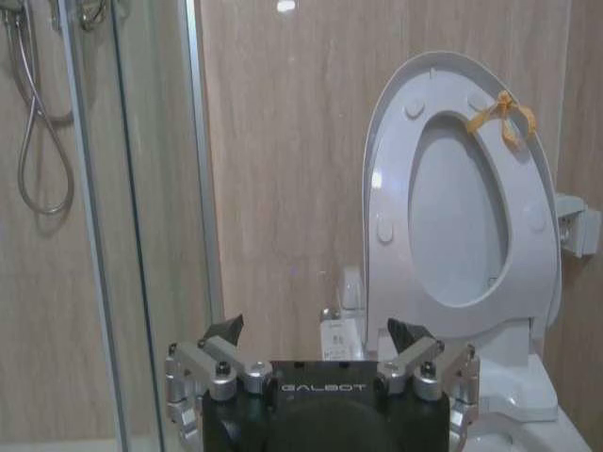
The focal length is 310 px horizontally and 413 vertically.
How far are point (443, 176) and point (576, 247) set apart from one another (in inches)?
18.33

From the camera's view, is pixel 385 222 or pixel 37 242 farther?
pixel 37 242

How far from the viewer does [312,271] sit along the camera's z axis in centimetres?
99.5

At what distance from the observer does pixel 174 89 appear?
0.813m

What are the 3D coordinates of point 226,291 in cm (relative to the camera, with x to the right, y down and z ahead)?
(-25.7, 15.3, 100.4)

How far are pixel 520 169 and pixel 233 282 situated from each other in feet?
2.645

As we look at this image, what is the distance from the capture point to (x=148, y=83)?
633mm

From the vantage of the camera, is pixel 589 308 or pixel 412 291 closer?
pixel 412 291

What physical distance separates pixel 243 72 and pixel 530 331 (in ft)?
2.894

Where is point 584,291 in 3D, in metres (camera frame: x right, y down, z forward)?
(0.789, 0.132, 0.852)

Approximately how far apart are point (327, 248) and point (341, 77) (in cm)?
39.6

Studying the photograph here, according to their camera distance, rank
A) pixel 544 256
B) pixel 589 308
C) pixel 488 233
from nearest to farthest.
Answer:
pixel 544 256, pixel 488 233, pixel 589 308

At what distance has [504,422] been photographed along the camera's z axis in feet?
1.891

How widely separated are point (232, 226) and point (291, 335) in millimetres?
334

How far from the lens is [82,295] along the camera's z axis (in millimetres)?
968

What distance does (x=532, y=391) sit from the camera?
22.69 inches

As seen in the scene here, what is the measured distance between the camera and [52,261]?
956 millimetres

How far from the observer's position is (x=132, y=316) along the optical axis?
0.458 meters

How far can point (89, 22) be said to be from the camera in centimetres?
52.5

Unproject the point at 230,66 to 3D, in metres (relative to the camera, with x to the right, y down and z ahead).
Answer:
(-0.227, -0.373, 0.931)

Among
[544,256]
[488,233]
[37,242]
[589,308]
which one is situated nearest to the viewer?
[544,256]

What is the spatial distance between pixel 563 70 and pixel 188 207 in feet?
3.649
